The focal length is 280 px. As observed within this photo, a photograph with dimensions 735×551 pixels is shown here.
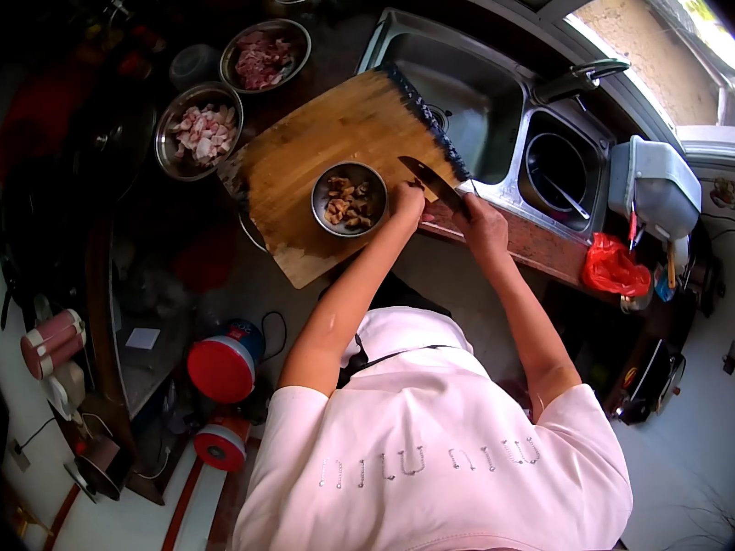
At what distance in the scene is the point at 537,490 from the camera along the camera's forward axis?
0.137 metres

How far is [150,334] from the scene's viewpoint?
3.611ft

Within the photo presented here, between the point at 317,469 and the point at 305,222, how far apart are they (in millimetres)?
450

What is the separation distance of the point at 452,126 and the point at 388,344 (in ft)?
2.246

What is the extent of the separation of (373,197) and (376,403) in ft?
1.213

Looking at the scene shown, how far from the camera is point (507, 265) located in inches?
16.74

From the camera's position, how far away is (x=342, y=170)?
501 millimetres

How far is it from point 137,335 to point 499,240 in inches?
61.61

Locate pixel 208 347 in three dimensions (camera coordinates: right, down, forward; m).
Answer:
(-0.691, 0.304, 1.060)

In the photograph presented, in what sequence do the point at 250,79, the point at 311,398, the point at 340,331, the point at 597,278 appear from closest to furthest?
the point at 311,398 → the point at 340,331 → the point at 250,79 → the point at 597,278

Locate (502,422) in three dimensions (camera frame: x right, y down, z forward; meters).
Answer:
(0.120, 0.131, 0.208)

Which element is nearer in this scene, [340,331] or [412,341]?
[340,331]

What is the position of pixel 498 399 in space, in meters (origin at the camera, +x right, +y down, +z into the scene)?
(0.131, 0.123, 0.241)

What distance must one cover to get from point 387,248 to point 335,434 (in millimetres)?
252

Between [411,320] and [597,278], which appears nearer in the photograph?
[411,320]

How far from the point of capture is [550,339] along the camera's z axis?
1.178ft

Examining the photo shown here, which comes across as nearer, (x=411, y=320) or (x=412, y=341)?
(x=412, y=341)

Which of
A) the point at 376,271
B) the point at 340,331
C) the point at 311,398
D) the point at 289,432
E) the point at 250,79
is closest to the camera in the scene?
the point at 289,432

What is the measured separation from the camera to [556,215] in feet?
2.412

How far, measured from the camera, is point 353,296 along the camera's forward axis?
1.143 feet

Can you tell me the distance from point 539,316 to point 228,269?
1.273 metres

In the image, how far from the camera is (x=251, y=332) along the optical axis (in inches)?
52.30

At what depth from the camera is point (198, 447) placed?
3.735 ft
